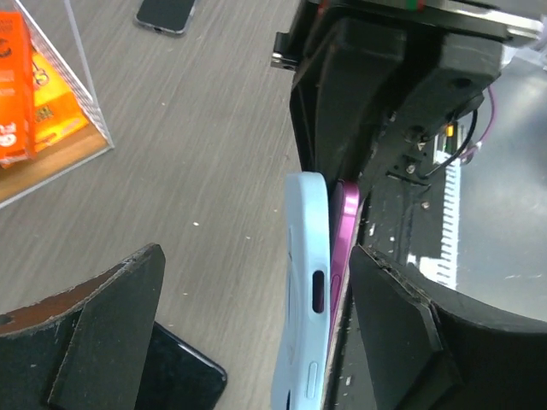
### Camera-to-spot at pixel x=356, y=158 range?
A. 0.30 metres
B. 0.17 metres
B.

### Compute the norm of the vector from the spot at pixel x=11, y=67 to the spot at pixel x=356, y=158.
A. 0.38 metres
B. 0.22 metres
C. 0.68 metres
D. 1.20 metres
A.

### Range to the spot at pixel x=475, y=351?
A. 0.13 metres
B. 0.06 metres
B.

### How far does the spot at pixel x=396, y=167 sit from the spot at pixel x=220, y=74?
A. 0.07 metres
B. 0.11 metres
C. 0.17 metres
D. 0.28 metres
D.

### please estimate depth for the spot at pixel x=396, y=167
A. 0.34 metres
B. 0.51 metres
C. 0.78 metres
B.

